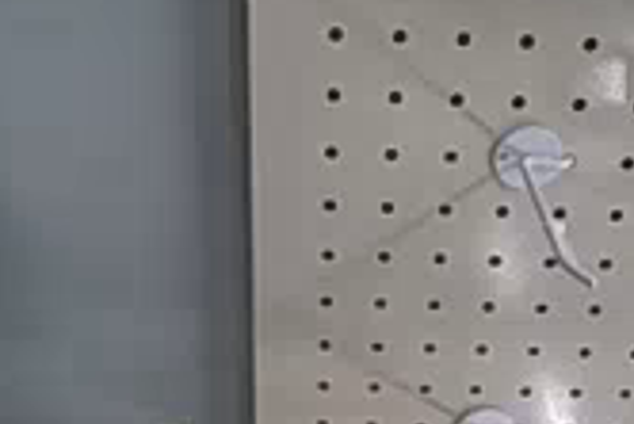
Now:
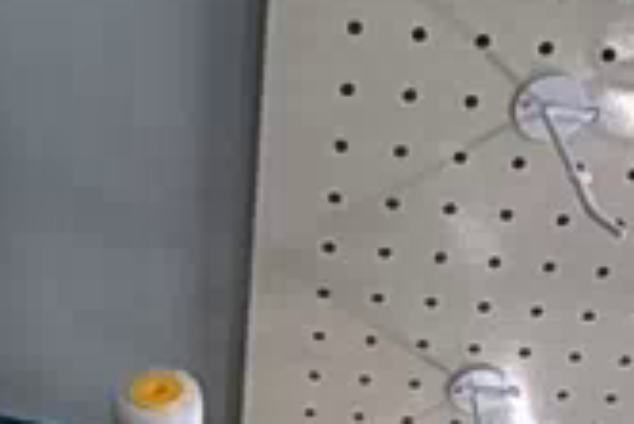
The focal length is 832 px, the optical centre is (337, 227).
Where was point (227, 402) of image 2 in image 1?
out of view
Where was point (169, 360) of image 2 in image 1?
[179, 419]
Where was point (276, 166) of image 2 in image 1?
[270, 228]
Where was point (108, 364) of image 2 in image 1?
[126, 422]
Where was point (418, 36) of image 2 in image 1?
[394, 99]
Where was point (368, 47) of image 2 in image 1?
[348, 112]
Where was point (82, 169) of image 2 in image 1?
[88, 240]
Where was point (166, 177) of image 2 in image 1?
[168, 242]
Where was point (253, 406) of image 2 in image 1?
out of view
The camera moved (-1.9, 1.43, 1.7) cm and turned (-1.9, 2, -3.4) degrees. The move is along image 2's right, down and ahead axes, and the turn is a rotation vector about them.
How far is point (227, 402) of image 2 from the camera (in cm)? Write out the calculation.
In image 1: out of view, so can't triangulate
Estimated depth: about 52.8 cm
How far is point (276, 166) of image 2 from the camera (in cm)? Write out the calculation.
In image 1: (270, 228)
Lens distortion: small
With the camera's turn undone = (270, 228) rotated by (1.9, -2, 3.4) degrees = (242, 196)
Disparity in x = 242 - 276 = -34 px
Pixels from centre = 242 - 337 = -95 px
Depth = (focal length * move right - pixels from centre * move ahead) / disparity = (832 * (-1.9) - (-95) * 1.7) / (-34) = (-1580.8 - (-161.5)) / (-34) = -1419.3 / (-34) = 41.7 cm
